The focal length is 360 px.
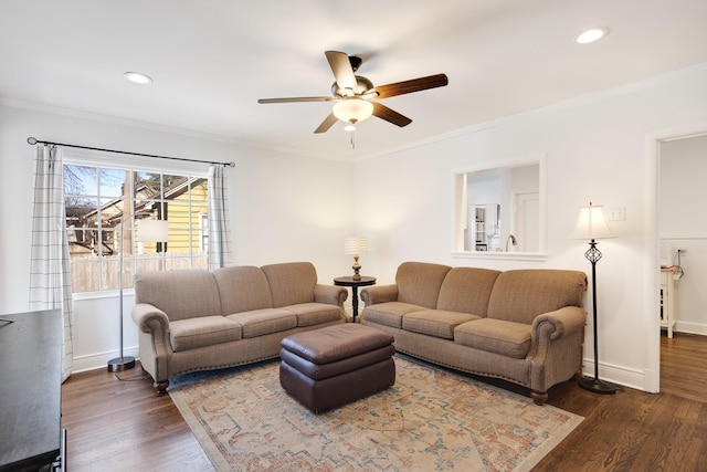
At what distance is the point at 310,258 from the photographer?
543 cm

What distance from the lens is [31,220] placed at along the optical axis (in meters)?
3.39

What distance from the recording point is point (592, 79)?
294cm

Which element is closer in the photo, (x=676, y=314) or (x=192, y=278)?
(x=192, y=278)

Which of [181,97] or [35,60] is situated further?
[181,97]

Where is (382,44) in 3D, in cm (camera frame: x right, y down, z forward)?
(20, -127, 237)

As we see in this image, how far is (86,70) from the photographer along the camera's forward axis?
2711 mm

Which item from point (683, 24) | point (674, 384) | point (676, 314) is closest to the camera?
point (683, 24)

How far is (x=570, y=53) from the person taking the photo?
2.52 meters

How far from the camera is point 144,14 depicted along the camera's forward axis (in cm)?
203

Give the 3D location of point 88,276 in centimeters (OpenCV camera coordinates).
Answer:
(-283, 44, 380)

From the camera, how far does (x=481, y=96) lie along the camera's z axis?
329cm

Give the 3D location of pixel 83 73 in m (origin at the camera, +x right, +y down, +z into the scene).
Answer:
(-2.10, -1.26, 2.77)

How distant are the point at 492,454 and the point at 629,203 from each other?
7.92 feet

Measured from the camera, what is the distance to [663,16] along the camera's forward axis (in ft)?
6.81

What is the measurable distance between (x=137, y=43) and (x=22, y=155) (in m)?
2.07

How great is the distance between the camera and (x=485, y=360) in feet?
9.98

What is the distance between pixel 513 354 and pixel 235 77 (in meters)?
3.14

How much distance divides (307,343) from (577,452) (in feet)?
6.19

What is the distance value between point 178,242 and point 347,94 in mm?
3082

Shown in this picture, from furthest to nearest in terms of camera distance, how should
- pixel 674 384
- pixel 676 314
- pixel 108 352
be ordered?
pixel 676 314 → pixel 108 352 → pixel 674 384

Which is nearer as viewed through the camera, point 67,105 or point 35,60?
point 35,60

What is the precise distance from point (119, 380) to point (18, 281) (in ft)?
4.39
